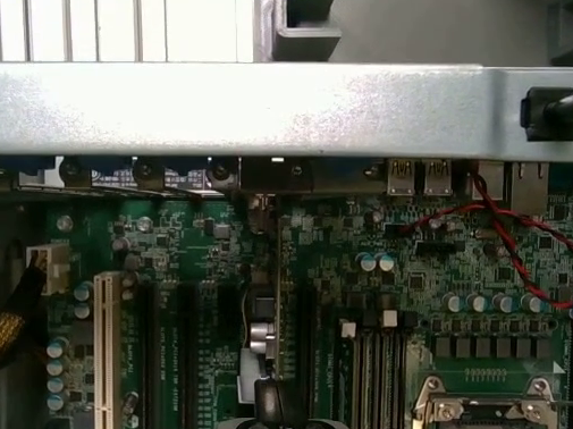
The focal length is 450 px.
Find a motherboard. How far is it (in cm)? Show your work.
Pixel: (403, 322)
Endpoints: (48, 312), (571, 337)
Apparent size = √((571 - 48)² + (337 - 312)²) = 524 px
Real size ≈ 27.4 cm
Depth = focal length · real size / apparent size = 450 · 27.4 / 524 = 23.5 cm
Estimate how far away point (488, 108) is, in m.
0.079
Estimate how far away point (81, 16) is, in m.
0.243
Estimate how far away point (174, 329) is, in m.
0.232
